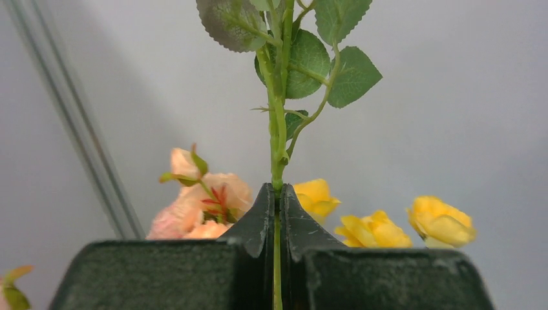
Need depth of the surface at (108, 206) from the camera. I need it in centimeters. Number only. 47
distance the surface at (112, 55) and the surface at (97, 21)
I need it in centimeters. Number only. 5
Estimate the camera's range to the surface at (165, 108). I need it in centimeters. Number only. 42
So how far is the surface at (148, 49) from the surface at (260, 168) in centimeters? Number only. 24
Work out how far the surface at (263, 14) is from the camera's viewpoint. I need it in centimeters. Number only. 11
